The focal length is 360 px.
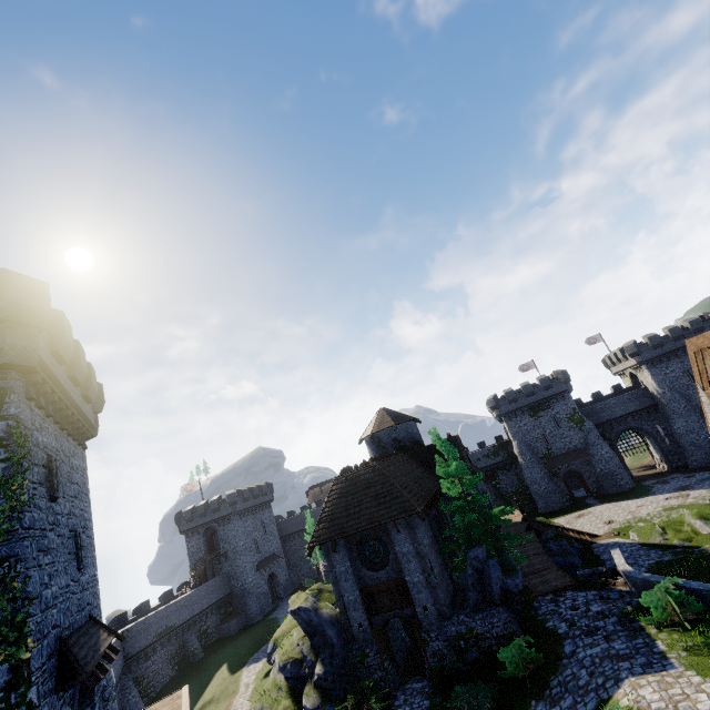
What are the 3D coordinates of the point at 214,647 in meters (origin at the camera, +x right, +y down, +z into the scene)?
(-17.12, 35.67, 43.31)

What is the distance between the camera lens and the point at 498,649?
16.7 meters

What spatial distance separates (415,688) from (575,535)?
778 inches

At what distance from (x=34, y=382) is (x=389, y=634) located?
70.0ft

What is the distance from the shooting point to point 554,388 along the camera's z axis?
2030 inches

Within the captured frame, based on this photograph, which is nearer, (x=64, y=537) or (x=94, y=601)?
(x=64, y=537)

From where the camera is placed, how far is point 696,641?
11.9m

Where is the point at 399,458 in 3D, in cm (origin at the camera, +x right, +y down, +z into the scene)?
(355, 819, 2802)

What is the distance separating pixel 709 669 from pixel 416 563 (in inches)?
442

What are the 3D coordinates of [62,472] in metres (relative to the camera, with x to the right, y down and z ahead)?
(-11.82, 4.73, 14.36)

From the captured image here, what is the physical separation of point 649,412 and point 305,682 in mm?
55022

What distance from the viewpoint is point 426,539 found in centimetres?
2005

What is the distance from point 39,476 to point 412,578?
1719 centimetres

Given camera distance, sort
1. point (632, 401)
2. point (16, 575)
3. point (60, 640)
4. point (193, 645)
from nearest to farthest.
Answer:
point (16, 575) → point (60, 640) → point (193, 645) → point (632, 401)

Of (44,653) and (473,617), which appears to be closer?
(44,653)

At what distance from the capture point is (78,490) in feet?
53.1

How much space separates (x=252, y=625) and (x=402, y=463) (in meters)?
37.7

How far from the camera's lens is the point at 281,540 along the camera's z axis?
64.2 meters

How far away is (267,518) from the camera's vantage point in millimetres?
59344

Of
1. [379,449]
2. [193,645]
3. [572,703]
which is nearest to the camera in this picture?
[572,703]

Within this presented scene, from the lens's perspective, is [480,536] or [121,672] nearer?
[480,536]

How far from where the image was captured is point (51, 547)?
11766 millimetres

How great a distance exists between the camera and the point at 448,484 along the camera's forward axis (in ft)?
70.7
